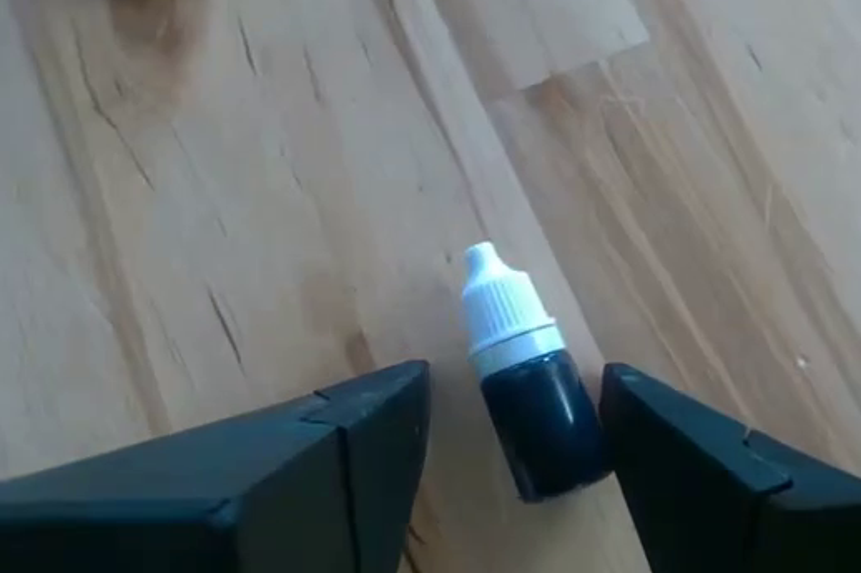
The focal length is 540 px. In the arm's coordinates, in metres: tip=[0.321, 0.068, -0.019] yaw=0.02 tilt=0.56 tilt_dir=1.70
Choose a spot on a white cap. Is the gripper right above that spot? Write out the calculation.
White cap: pixel (506, 308)
Where the gripper would land: (525, 383)
Error right in the picture ~ -0.004 m
Error up in the picture ~ 0.013 m
Picture right, in the arm's axes = (cos(yaw), sin(yaw)) = (cos(0.02), sin(0.02)) = (1.000, 0.020)
Picture up, in the arm's axes = (-sin(yaw), cos(yaw)) = (-0.020, 1.000)
Move = error right * picture right + error up * picture up = -0.004 * (1.000, 0.020) + 0.013 * (-0.020, 1.000) = (-0.004, 0.013) m
Target = tip + move = (0.321, 0.068) + (-0.004, 0.013) = (0.317, 0.081) m
Distance to move = sqrt((-0.004)**2 + 0.013**2) = 0.014 m
Lined up (within 0.02 m)? 0.014 < 0.02, so yes
